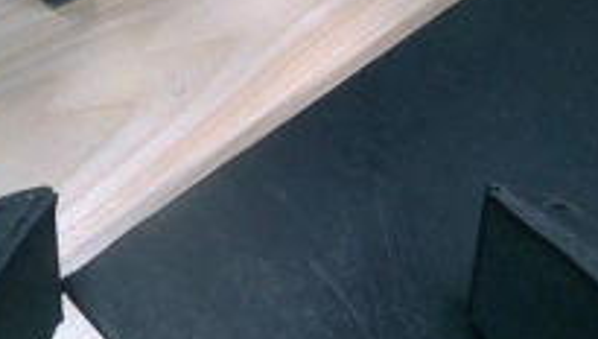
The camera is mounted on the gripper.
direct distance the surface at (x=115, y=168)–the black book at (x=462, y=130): 8.3 cm
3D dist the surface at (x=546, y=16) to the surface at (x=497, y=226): 9.8 cm
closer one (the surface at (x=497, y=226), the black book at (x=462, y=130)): the surface at (x=497, y=226)
